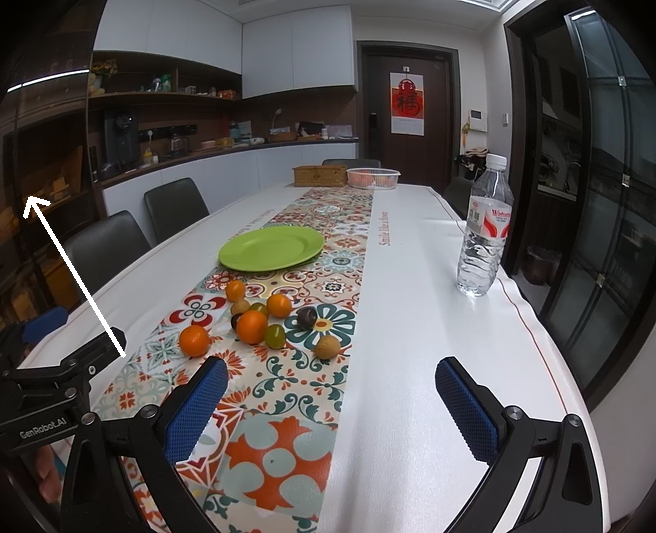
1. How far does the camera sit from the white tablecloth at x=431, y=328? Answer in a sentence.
The range from the camera to the white tablecloth at x=431, y=328 is 0.309 m.
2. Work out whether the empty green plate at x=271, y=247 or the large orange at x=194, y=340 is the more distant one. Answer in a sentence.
Between the empty green plate at x=271, y=247 and the large orange at x=194, y=340, the more distant from the lens is the empty green plate.
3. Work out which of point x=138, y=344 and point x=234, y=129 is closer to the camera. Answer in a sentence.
Weighing point x=138, y=344 against point x=234, y=129 for camera distance, the nearer is point x=138, y=344.
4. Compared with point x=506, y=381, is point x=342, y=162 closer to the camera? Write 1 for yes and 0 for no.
0
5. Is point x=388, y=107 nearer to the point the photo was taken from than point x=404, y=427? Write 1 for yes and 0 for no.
0
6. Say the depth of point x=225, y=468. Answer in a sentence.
From the lens, point x=225, y=468 is about 0.158 m away.
